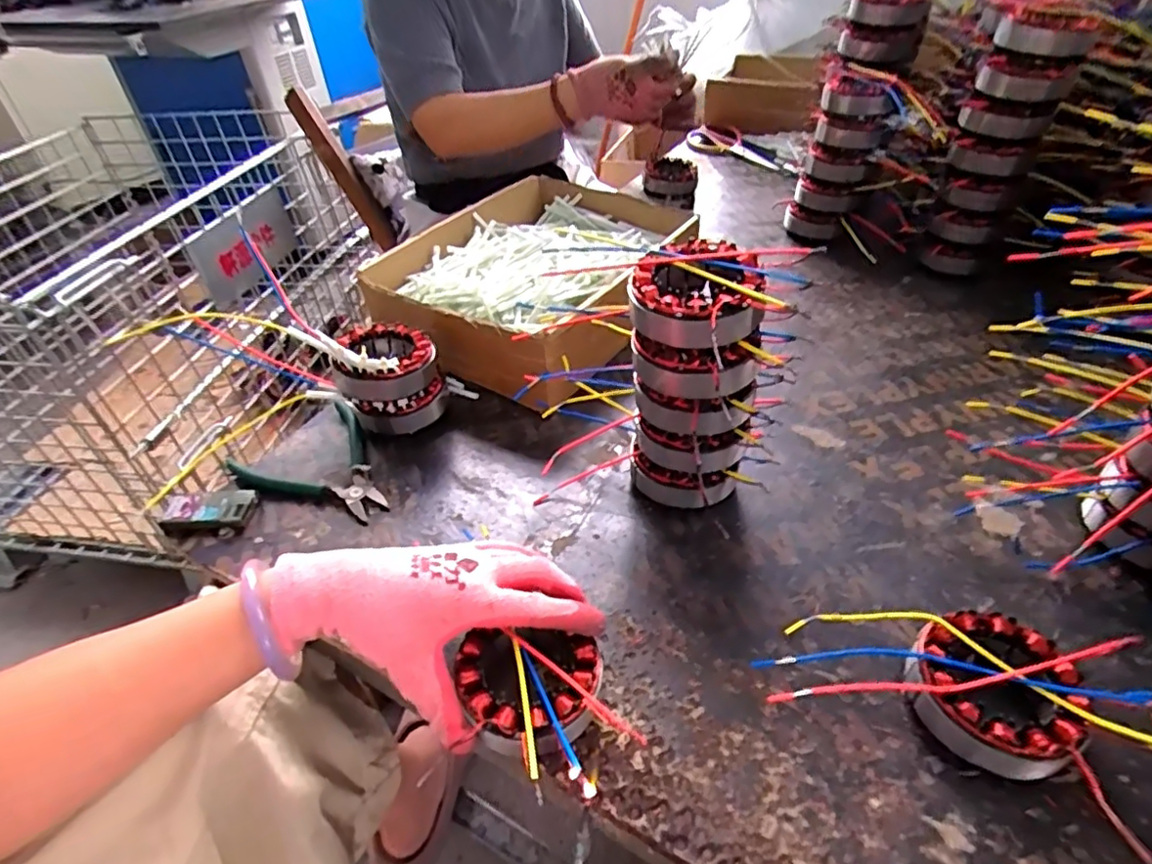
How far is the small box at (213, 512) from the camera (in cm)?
50.7
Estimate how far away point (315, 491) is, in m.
0.526
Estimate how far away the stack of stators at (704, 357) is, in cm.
45.5
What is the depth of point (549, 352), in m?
0.650
